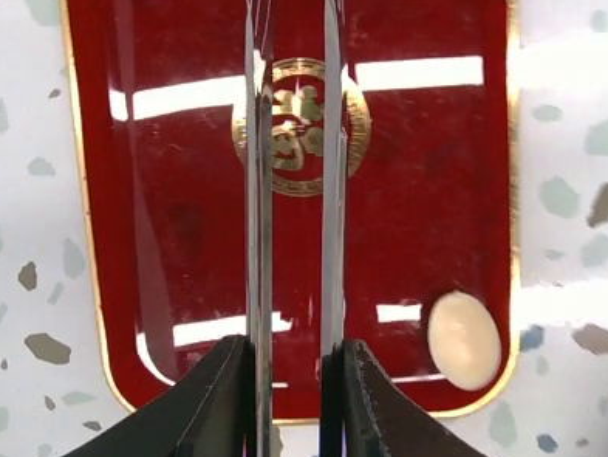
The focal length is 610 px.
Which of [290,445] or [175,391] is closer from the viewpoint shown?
[175,391]

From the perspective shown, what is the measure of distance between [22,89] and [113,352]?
4.53 inches

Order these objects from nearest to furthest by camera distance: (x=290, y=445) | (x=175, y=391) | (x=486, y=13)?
1. (x=175, y=391)
2. (x=486, y=13)
3. (x=290, y=445)

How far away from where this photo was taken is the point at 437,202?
0.812ft

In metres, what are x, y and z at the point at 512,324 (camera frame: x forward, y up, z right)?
(0.235, -0.038, 0.083)

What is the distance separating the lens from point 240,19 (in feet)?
0.796

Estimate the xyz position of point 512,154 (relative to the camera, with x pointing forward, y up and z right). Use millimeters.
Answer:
(227, 28, 79)

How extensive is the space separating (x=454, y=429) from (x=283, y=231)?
116mm

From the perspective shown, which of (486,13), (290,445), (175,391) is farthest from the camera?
(290,445)

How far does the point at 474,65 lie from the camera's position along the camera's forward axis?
0.240 meters

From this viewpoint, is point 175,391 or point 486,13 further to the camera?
point 486,13

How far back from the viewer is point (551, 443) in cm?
26.1

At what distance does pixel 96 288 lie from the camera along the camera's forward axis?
0.794ft

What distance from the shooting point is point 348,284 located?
0.832 feet

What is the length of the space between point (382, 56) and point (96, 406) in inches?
7.72

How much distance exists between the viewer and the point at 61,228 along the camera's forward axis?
0.261 metres

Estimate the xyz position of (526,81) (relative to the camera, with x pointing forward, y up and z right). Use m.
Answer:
(0.241, 0.059, 0.090)

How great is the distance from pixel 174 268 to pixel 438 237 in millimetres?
112

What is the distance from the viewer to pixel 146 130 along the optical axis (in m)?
0.251

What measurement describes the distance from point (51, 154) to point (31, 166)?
1.0 centimetres

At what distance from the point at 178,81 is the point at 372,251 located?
0.105 metres

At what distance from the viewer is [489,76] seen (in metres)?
0.238
